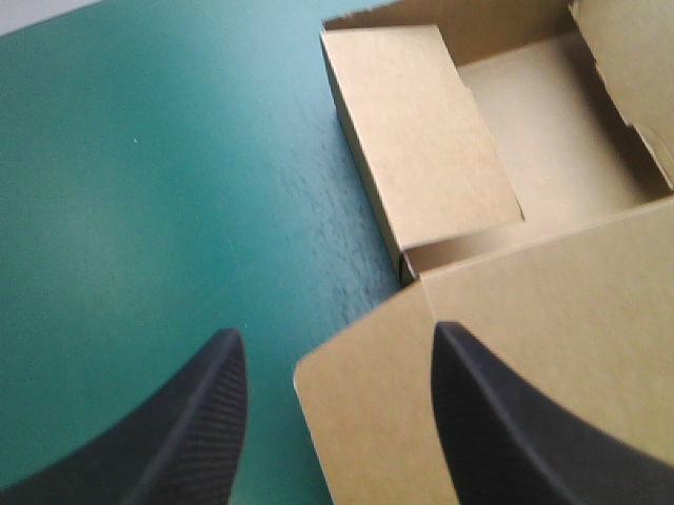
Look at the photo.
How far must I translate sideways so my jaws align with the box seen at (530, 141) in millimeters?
170 millimetres right
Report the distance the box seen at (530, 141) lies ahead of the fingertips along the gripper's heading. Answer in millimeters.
approximately 342 millimetres
